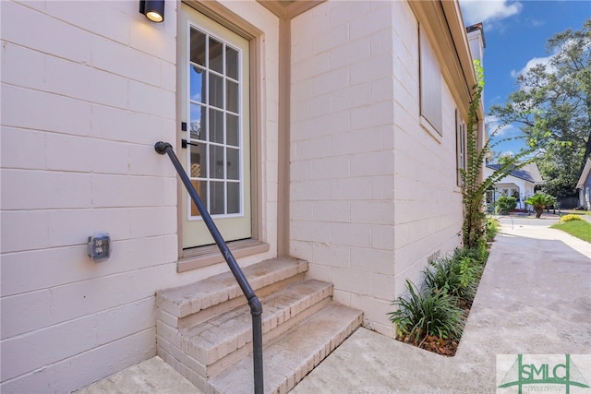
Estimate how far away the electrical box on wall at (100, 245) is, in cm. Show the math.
Endpoints: (98, 232), (98, 261)
Actual size ≈ 17.0 cm
Size in the image = 261 - 232 = 29 px
Focal length ≈ 280 px
Depth = focal length * actual size / size in the image = 280 * 17.0 / 29 = 164.1 cm
